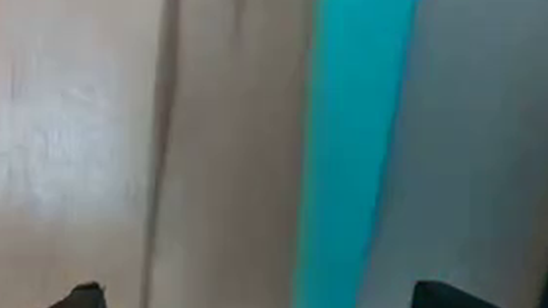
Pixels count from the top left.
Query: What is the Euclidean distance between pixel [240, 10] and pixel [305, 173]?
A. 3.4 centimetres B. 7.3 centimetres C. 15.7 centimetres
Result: A. 3.4 centimetres
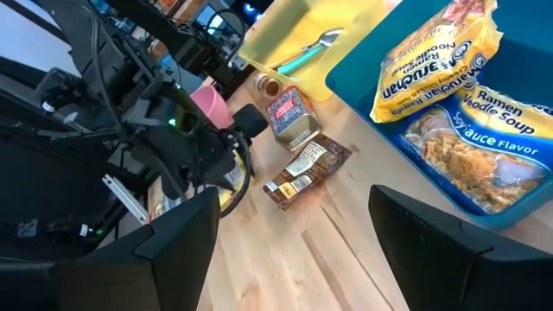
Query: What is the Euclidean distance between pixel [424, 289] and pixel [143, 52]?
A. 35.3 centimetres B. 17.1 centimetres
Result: A. 35.3 centimetres
